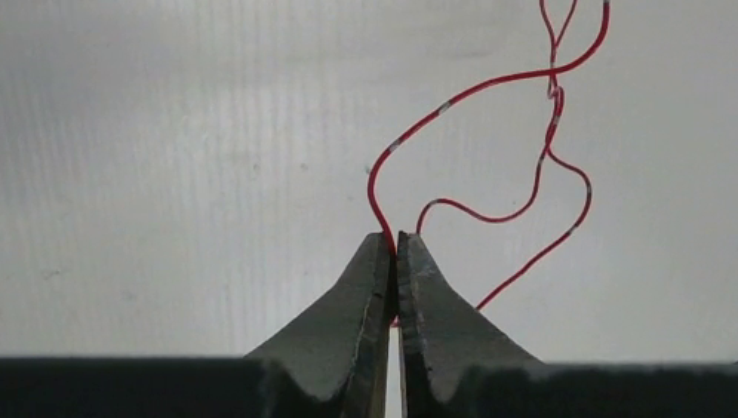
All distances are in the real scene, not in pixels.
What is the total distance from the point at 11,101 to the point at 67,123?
1.6 cm

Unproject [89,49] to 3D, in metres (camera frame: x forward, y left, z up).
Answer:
(0.195, 0.084, 0.048)

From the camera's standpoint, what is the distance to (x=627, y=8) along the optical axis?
11.41 inches

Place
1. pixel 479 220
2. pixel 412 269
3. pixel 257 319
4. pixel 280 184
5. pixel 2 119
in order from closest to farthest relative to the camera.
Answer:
pixel 412 269, pixel 2 119, pixel 280 184, pixel 257 319, pixel 479 220

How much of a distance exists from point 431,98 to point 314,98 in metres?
0.05

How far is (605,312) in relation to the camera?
0.41 m

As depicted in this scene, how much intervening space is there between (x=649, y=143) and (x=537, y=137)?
3.43 inches

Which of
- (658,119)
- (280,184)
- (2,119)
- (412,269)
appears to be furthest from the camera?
(658,119)

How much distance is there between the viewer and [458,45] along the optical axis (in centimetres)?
25.6

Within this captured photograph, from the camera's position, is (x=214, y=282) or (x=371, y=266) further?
(x=214, y=282)

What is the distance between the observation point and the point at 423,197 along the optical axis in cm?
28.7

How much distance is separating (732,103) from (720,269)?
0.480 feet

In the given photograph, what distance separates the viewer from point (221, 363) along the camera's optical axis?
3.5 cm

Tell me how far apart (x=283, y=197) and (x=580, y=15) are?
6.04 inches

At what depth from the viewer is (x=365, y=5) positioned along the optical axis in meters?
0.23

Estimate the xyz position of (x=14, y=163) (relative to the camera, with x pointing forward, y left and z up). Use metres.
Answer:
(0.202, 0.108, 0.014)

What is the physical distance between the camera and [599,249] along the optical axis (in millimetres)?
371

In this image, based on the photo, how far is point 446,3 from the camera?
0.24 m

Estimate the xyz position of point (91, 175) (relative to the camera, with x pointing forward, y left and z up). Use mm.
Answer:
(215, 90, 11)

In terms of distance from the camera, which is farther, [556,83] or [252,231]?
[556,83]

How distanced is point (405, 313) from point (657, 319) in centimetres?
40.6

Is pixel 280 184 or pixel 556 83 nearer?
pixel 280 184

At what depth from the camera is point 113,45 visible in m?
0.20
